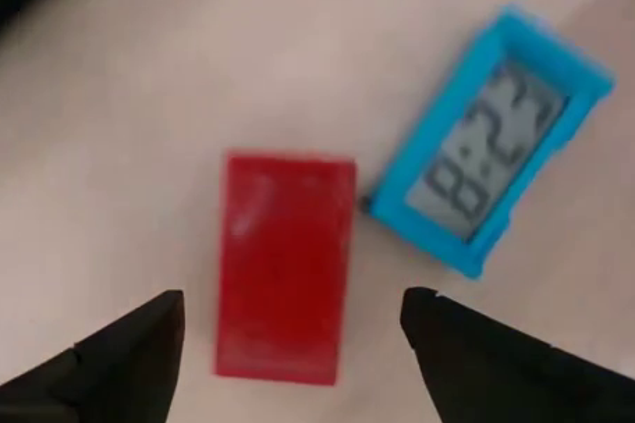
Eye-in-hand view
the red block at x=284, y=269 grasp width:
3.4 centimetres
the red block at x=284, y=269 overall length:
6.1 centimetres
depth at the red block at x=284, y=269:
12.0 centimetres
